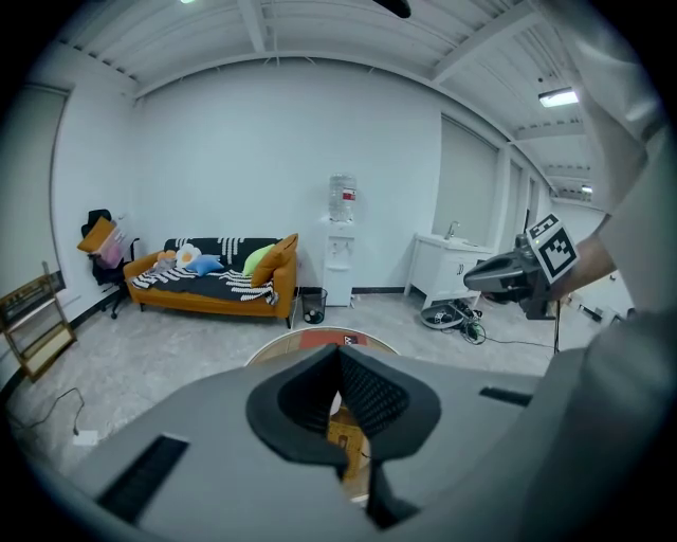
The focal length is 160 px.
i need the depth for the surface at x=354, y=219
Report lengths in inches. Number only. 66.1
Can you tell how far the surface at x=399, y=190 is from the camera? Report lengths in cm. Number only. 163.5
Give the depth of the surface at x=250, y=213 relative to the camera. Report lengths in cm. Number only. 148.6
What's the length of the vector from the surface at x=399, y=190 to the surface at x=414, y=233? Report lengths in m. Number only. 0.555
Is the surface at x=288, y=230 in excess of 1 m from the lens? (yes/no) Yes.
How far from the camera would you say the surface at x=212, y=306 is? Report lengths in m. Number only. 1.027
